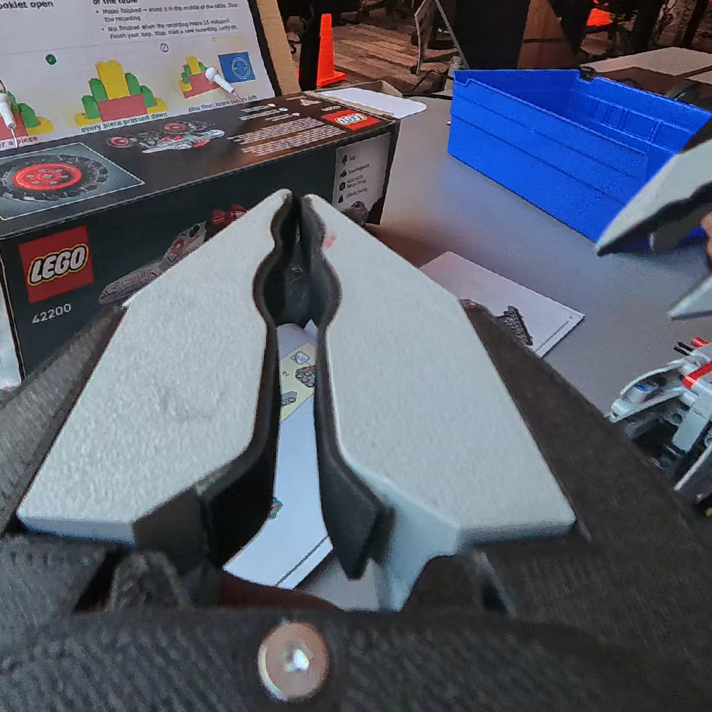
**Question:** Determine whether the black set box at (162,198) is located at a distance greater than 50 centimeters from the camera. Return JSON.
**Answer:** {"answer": false}

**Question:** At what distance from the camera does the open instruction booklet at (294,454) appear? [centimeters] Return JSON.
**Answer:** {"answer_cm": 32.7}

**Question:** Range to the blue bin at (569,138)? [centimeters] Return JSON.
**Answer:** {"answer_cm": 55.6}

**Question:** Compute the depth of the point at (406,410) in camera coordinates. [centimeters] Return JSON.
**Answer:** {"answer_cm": 8.1}

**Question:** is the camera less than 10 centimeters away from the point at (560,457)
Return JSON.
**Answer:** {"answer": true}

